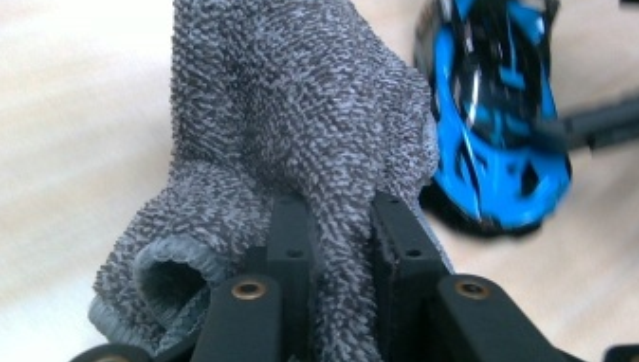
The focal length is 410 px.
**Question:** Find the real distance, not the image one, between the surface at [294, 285] and the cloth @ [292, 114].
**Answer:** 3.7cm

**Question:** Depth to the cloth @ [292, 114], please.
**Answer:** 8.8cm

**Question:** Along the viewing direction, how far away is the car @ [501, 143]?
**Answer:** 17.8cm

**Question:** Give the depth of the surface at [294, 285] relative to the camera.
**Answer:** 6.8cm

**Question:** How far is the surface at [57, 57] from where the picture was taken?
**Answer:** 17.2cm

**Question:** Which object lies further away from the lens, the surface at [361, 91] or the surface at [99, 8]?
**Answer:** The surface at [99, 8]

**Question:** In this picture, how far from the camera is the surface at [308, 129]?
**Answer:** 8.7cm

**Question:** Depth to the surface at [48, 14], please.
**Answer:** 18.2cm

